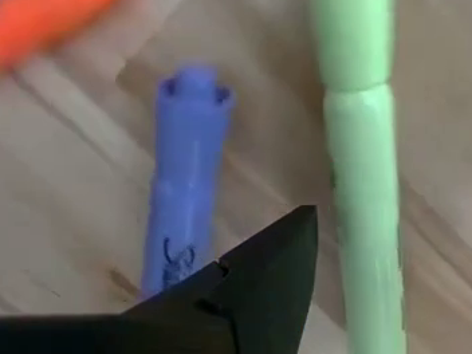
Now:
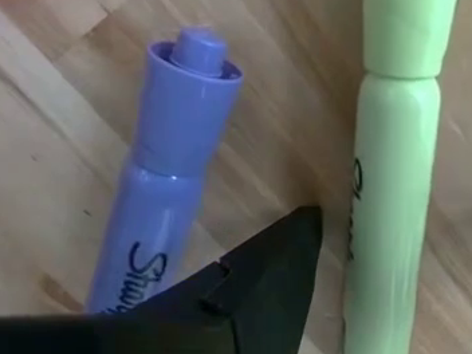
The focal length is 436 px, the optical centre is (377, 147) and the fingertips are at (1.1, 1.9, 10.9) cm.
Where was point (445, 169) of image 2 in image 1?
[414, 157]
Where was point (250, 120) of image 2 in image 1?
[248, 130]
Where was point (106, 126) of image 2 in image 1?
[139, 148]
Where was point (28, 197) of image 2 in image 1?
[91, 206]
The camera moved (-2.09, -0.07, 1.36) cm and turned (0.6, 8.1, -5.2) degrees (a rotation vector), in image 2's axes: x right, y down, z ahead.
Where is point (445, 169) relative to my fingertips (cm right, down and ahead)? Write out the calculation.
In image 1: (414, 157)
Lens distortion: small
Corrected for the turn = (414, 157) rotated by (-0.6, -8.1, 5.2) degrees = (351, 162)
Shift in x = 351 - 445 = -94 px
Pixels from centre = 351 - 377 = -26 px
Depth = (focal length × move right - pixels from centre × move ahead) / shift = (436 × (-2.09) - (-26) × 1.36) / (-94) = (-911.24 - (-35.36)) / (-94) = -875.88 / (-94) = 9.3 cm
Right of the camera = (x - centre x) × depth / focal length = (445 - 377) × 9.3 / 436 = 1.5 cm
Down from the camera = (y - centre y) × depth / focal length = (169 - 147) × 9.3 / 436 = 0.5 cm
From the fingertips = (right, down, depth) - fingertips = (1.5, 0.5, 9.3) - (1.1, 1.9, 10.9) = (0.4, -1.4, -1.6) cm
If I closed now, would that point be between the fingertips? no
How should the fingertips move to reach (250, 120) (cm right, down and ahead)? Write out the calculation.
In image 1: (248, 130)
Lens distortion: small
Corrected for the turn = (248, 130) rotated by (-0.6, -8.1, 5.2) degrees = (180, 119)
Shift in x = 180 - 250 = -70 px
Pixels from centre = 180 - 377 = -197 px
Depth = (focal length × move right - pixels from centre × move ahead) / shift = (436 × (-2.09) - (-197) × 1.36) / (-70) = (-911.24 - (-267.92)) / (-70) = -643.32 / (-70) = 9.2 cm
Right of the camera = (x - centre x) × depth / focal length = (250 - 377) × 9.2 / 436 = -2.7 cm
Down from the camera = (y - centre y) × depth / focal length = (120 - 147) × 9.2 / 436 = -0.6 cm
From the fingertips = (right, down, depth) - fingertips = (-2.7, -0.6, 9.2) - (1.1, 1.9, 10.9) = (-3.8, -2.5, -1.7) cm
If I closed now, would that point be between the fingertips? no
